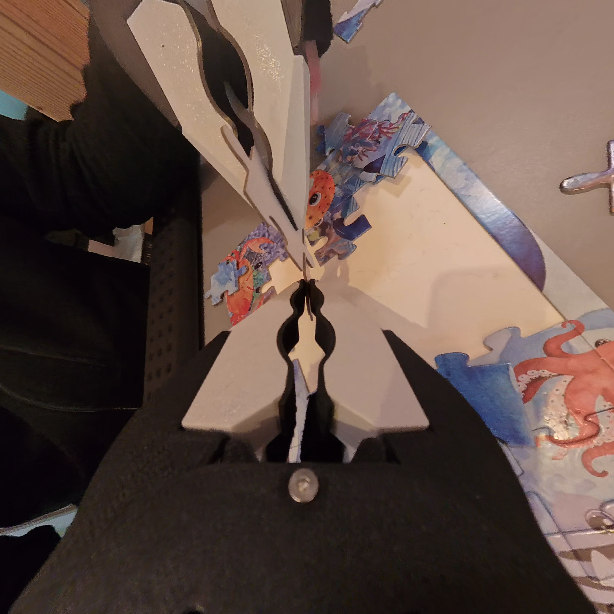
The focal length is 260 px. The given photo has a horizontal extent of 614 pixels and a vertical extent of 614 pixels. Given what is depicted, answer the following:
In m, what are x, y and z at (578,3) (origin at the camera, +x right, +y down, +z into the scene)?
(0.137, -0.152, 0.129)

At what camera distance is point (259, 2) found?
0.300ft

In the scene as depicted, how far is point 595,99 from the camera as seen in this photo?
0.390ft

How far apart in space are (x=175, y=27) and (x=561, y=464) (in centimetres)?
23.1

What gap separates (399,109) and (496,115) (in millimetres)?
64

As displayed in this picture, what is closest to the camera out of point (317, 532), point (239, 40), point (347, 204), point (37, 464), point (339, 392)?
point (317, 532)

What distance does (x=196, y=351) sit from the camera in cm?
26.1

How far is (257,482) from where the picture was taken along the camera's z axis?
0.049 m

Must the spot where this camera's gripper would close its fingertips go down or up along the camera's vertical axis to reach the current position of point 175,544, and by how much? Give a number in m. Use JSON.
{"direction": "down", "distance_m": 0.054}

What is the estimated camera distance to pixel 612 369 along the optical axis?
101mm

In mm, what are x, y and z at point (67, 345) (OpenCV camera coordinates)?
(-243, 39, 262)

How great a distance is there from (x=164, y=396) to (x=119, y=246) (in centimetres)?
290.8

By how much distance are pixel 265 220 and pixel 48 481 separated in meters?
0.381

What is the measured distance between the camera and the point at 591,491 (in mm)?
98

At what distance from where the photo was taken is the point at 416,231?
158mm

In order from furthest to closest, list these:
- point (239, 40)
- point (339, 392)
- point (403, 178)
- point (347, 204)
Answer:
point (347, 204)
point (403, 178)
point (239, 40)
point (339, 392)

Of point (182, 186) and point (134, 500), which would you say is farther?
point (182, 186)

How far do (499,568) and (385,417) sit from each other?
3.0cm

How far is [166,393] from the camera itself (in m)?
0.071

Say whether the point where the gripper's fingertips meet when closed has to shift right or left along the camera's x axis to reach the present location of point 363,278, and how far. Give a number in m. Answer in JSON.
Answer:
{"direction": "right", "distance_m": 0.038}

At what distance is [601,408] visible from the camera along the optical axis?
0.329 feet

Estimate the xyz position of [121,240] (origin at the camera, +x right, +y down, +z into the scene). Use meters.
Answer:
(-1.718, -0.611, 2.384)

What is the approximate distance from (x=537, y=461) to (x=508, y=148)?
15.1 cm

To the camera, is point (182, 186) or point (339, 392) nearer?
point (339, 392)

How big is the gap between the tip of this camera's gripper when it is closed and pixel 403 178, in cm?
9.5

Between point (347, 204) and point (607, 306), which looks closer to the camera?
point (607, 306)

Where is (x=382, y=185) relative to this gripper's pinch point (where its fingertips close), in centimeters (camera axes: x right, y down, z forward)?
(5.2, -6.9, 2.6)
